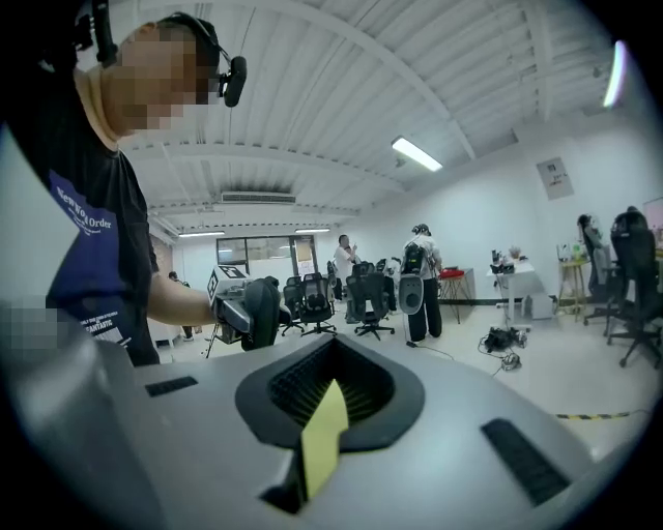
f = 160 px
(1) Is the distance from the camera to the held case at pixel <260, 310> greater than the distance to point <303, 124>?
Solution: no
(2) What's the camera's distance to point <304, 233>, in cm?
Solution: Point <304, 233> lies at roughly 490.7 centimeters from the camera.
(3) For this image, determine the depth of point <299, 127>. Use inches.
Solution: Along the camera's viewing axis, point <299, 127> is 64.6 inches out.
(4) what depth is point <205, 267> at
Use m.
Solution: Point <205, 267> lies at roughly 3.904 meters from the camera.
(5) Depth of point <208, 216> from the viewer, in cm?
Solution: The camera is separated from point <208, 216> by 312.4 centimeters.
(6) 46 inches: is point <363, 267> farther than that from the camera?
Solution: yes
